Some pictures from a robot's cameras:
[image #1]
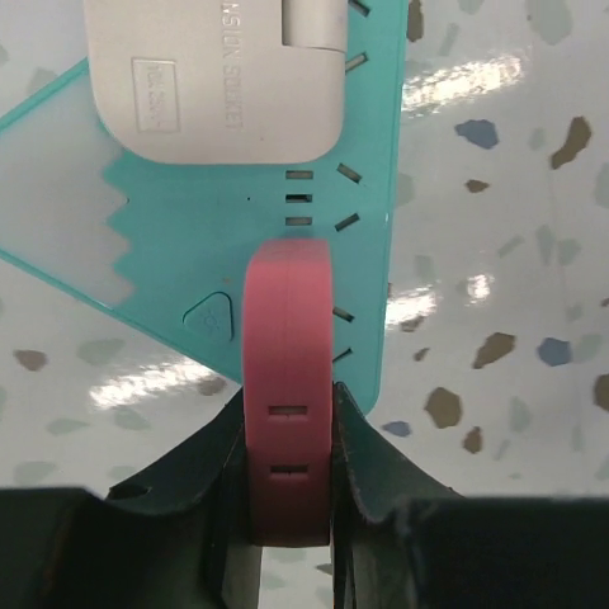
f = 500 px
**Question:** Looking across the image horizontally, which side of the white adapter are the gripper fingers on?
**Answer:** right

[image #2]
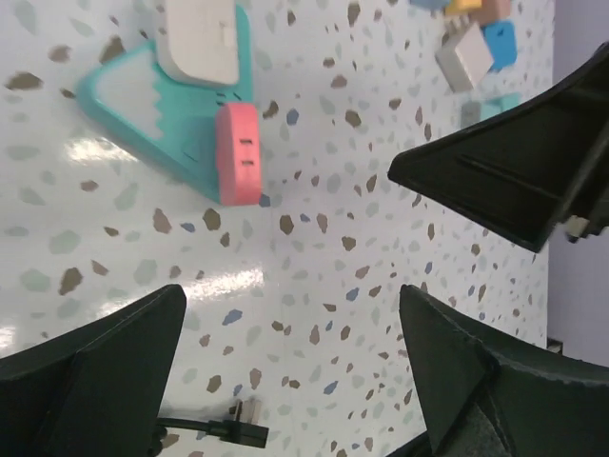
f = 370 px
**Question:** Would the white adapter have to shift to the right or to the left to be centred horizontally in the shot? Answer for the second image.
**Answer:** right

